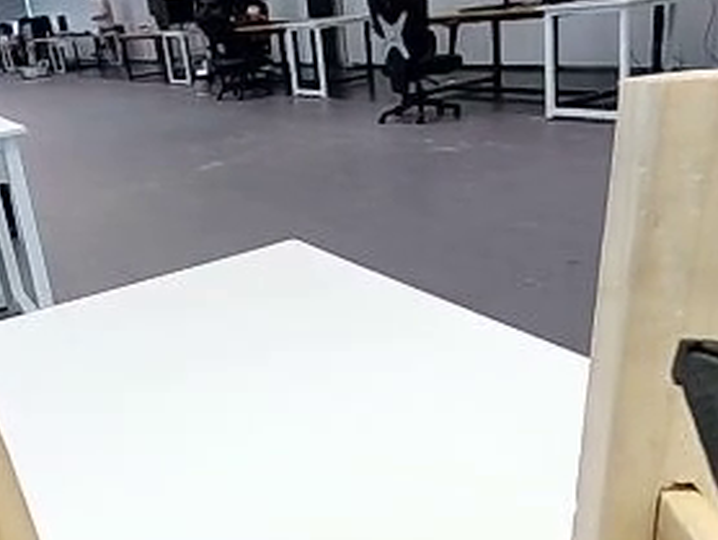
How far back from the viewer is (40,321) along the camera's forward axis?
69.3 centimetres

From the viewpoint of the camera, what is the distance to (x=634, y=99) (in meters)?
0.13

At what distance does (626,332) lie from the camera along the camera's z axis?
0.14 meters

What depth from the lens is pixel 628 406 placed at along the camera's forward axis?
14.0cm

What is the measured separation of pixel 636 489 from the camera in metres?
0.15

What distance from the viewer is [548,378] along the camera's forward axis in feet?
1.72

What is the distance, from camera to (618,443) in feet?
0.47

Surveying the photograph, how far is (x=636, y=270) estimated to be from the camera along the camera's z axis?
0.437ft

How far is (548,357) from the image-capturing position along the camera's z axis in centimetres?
55.4
